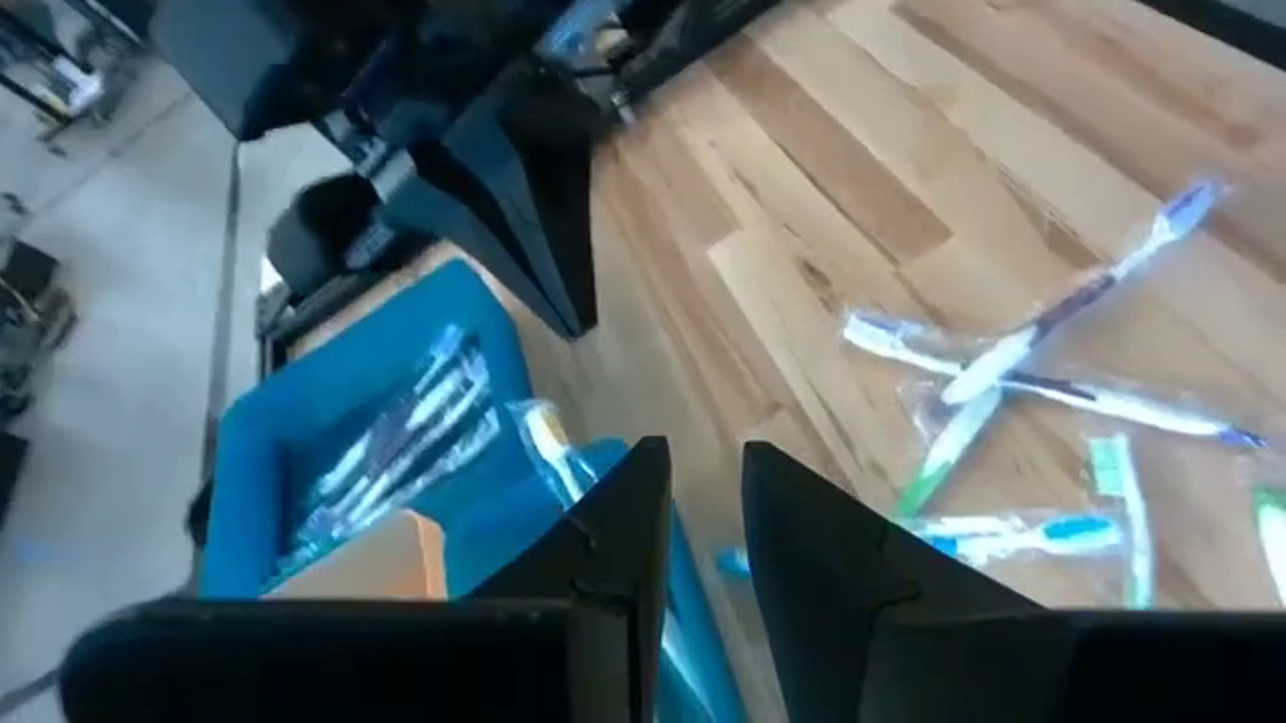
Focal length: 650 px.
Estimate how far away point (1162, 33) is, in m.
0.39
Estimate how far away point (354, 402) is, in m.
0.56
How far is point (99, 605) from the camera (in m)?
2.10
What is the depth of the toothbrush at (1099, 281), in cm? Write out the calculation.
True size ≈ 18.2 cm
Edges: (949, 404), (1220, 184)
Size in pixels = √((1220 − 949)² + (404 − 184)²) = 349 px
Distance = focal length × true size ÷ size in pixels = 650 × 18.2 ÷ 349 = 33.9 cm
